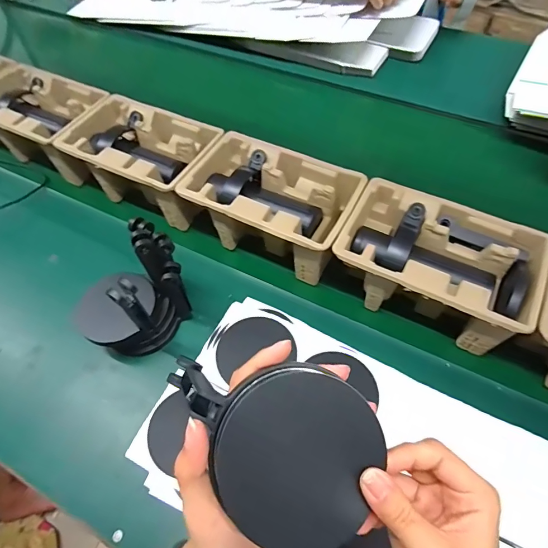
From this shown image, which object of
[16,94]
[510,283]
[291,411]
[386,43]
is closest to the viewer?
[291,411]

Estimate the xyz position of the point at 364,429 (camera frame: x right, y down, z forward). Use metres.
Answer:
(0.053, 0.091, 0.230)

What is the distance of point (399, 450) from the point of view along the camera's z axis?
0.23 metres

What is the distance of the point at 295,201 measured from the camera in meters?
0.55

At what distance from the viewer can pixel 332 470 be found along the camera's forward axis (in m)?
0.23

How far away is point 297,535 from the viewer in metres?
0.22

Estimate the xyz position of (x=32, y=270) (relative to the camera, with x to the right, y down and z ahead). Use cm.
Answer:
(-36.7, -0.5, 58.9)

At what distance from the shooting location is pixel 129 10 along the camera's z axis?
995 millimetres

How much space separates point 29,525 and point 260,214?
106.4 cm

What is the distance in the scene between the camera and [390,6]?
827 millimetres

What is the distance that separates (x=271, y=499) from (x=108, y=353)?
372 millimetres

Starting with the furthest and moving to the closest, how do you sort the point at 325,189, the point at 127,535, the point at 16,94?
the point at 16,94 > the point at 325,189 > the point at 127,535

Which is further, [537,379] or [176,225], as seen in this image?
[176,225]

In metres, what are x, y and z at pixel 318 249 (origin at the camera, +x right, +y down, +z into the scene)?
(0.053, -0.029, 0.477)

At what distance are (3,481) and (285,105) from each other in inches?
47.31

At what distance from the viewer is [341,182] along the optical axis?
1.778 feet

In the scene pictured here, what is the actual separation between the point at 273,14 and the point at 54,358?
2.778ft

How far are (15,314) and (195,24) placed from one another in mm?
759

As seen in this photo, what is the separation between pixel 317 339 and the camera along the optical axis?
0.48 meters

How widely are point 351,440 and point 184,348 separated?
0.34 metres

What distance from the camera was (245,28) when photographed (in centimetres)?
85.8

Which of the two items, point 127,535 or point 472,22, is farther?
point 472,22

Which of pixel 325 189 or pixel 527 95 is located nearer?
pixel 325 189
